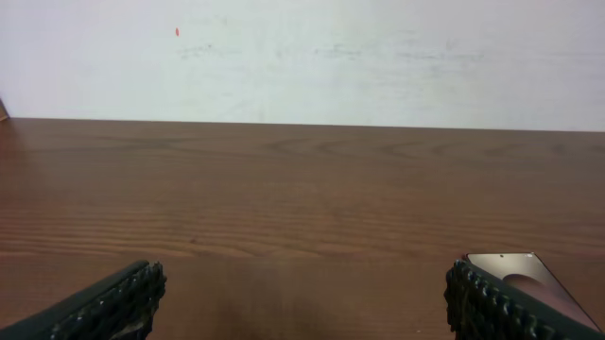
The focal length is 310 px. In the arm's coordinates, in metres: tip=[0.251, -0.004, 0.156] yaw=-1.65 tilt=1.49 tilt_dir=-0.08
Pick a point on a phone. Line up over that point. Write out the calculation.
Phone: at (520, 268)
Spot straight below the gripper: below the image
Gap right in the image ≈ 0.225 m
Gap up in the image ≈ 0.151 m
Image right, in the arm's axes = (cos(yaw), sin(yaw)) = (cos(-1.65), sin(-1.65)) = (-0.079, -0.997)
Image up, in the arm's axes = (-sin(yaw), cos(yaw)) = (0.997, -0.079)
Move = gap right × image right + gap up × image up = 0.225 × (-0.079, -0.997) + 0.151 × (0.997, -0.079) = (0.133, -0.236) m
Target = tip + move = (0.251, -0.004) + (0.133, -0.236) = (0.384, -0.240) m
Length of the move = √(0.133² + (-0.236)²) = 0.271 m
Lined up before moving (within 0.02 m)? 0.271 ≥ 0.02, so no
